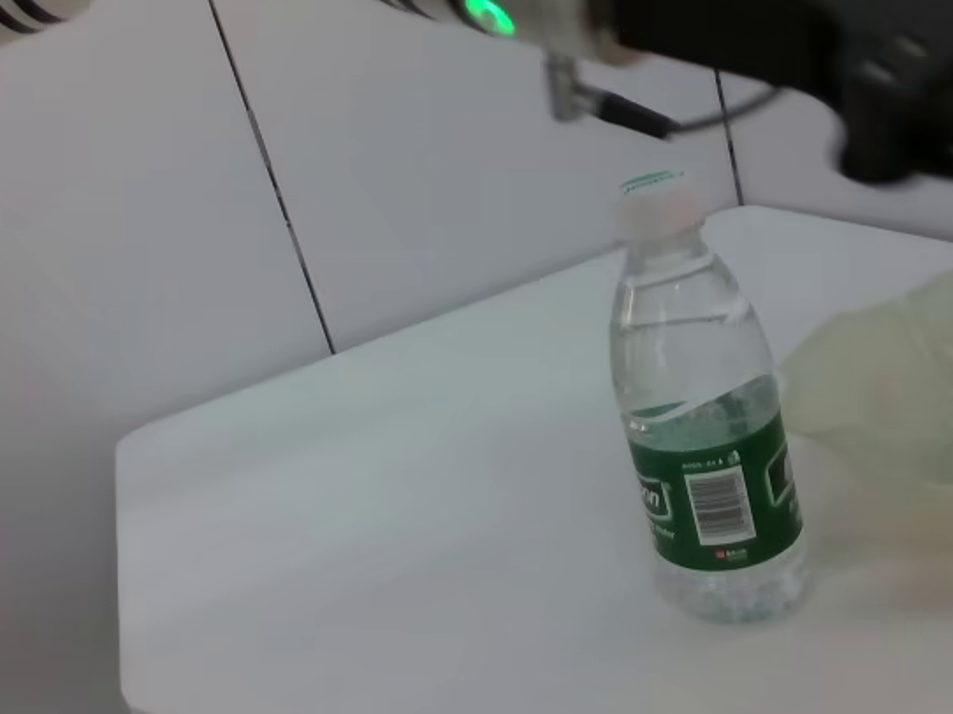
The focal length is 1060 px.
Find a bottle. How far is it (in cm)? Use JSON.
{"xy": [691, 352], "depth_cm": 39.4}
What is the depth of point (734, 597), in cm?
42.3
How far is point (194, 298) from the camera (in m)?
0.89
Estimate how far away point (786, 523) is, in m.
0.41
